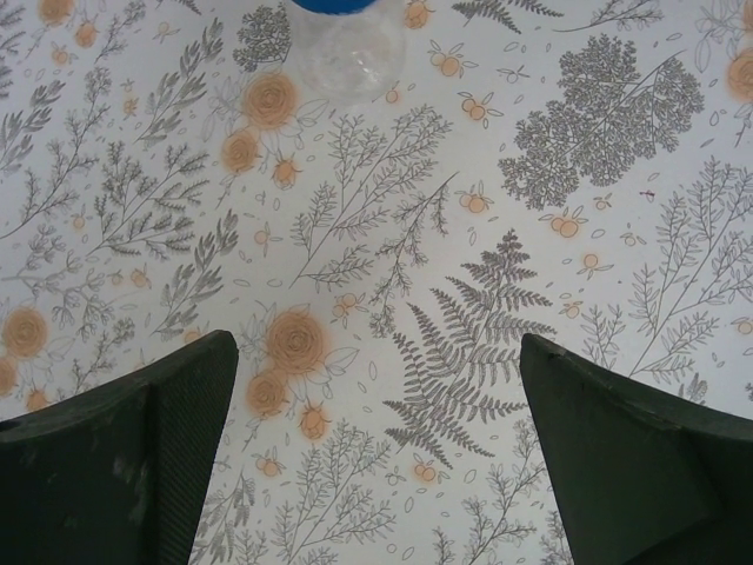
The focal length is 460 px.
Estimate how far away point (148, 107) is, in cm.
34.4
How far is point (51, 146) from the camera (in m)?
0.357
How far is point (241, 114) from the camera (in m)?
0.332
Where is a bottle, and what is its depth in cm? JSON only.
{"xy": [348, 41], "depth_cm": 32.0}
